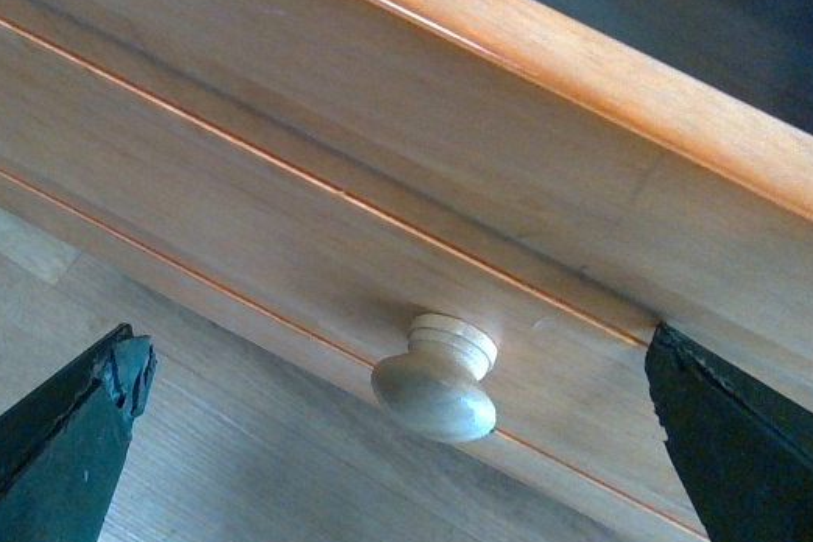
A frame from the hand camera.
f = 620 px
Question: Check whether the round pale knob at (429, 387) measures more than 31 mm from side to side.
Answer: No

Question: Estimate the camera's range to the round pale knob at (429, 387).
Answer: Close to 110 mm.

